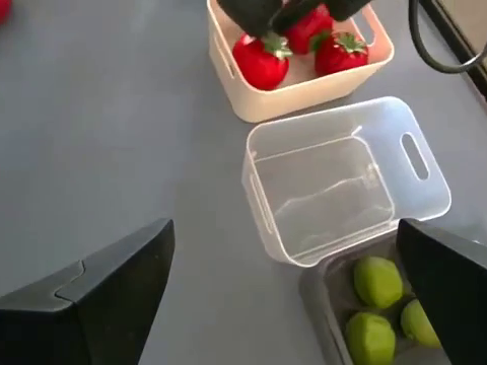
> Suppose the robot is aiming for the glossy red tomato located at (261,55) but is positioned above the lime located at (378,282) by mistake. To fix this, should it move right or left?
left
> Which direction, left or right from the camera's perspective, does the glossy red tomato located at (261,55) travel if someone pushes it directly toward the lime?
right
